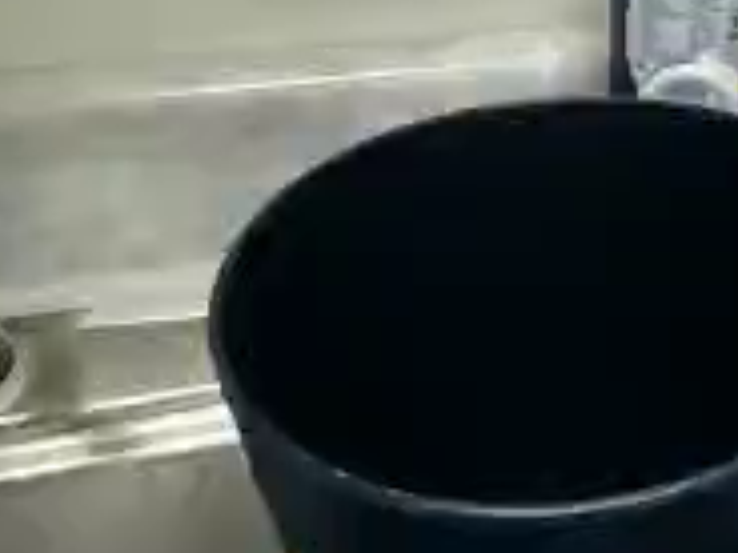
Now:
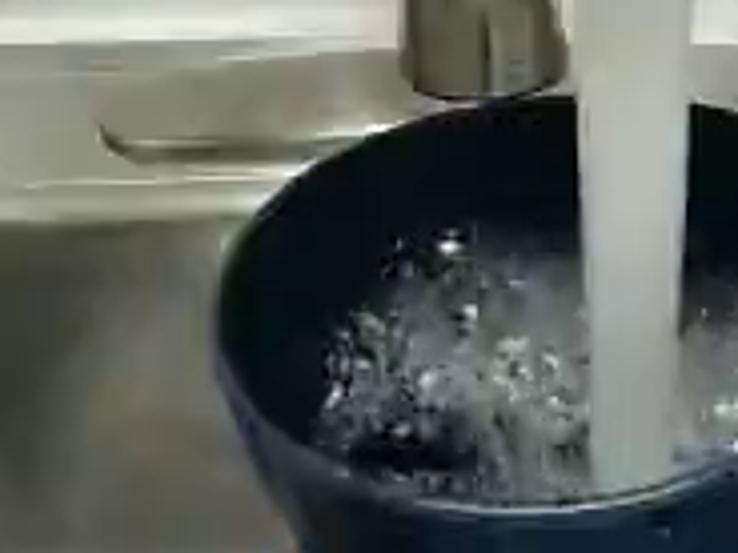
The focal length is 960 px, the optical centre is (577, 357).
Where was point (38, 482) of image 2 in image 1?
out of view
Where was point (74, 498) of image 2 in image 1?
out of view
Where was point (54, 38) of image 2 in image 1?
out of view
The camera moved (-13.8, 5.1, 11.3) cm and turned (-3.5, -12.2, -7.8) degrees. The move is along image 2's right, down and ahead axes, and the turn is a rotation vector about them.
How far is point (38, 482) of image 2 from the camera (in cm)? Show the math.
In image 1: out of view, so can't triangulate
Depth by eye ~ 36.1 cm
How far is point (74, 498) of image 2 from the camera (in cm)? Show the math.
In image 1: out of view, so can't triangulate
Depth by eye ~ 36.6 cm
